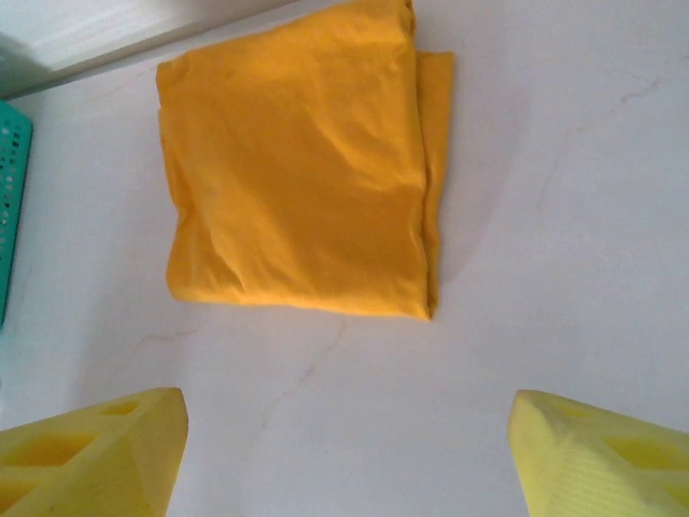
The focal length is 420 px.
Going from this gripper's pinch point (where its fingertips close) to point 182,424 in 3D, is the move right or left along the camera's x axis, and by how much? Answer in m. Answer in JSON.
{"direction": "left", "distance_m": 0.037}

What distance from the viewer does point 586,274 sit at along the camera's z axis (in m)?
0.259

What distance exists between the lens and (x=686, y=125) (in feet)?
0.802

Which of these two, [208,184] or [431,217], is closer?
[431,217]

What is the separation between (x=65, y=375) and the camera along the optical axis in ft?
1.501

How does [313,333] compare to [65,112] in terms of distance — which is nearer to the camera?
[313,333]

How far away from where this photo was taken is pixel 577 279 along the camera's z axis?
0.261 meters

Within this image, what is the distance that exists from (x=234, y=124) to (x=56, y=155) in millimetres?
297

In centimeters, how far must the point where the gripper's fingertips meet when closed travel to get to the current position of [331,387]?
23.9

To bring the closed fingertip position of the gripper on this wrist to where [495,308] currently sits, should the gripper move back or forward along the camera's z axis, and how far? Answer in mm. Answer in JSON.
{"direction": "forward", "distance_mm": 185}

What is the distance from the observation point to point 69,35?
0.451 m

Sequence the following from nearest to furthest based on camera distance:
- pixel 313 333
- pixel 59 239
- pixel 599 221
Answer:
pixel 599 221, pixel 313 333, pixel 59 239

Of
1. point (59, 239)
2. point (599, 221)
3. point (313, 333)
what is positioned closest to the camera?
point (599, 221)

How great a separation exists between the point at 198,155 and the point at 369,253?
175 mm

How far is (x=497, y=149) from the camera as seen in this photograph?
28.8cm

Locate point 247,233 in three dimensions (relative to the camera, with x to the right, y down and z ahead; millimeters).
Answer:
(-74, -20, 328)

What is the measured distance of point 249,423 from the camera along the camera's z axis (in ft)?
1.153

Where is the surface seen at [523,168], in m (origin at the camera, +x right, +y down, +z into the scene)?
(0.120, -0.060, 0.280)

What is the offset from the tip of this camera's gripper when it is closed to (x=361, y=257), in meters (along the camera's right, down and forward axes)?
(0.012, -0.034, 0.200)

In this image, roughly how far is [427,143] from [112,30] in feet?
1.224

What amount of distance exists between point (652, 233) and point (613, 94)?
9.0 centimetres

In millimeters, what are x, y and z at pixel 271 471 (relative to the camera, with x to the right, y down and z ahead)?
(-57, 171, 338)

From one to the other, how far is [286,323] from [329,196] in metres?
0.110

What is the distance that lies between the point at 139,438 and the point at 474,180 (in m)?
0.267

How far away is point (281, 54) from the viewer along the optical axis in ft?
1.061

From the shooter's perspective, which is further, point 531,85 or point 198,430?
point 198,430

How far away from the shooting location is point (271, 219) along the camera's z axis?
1.049ft
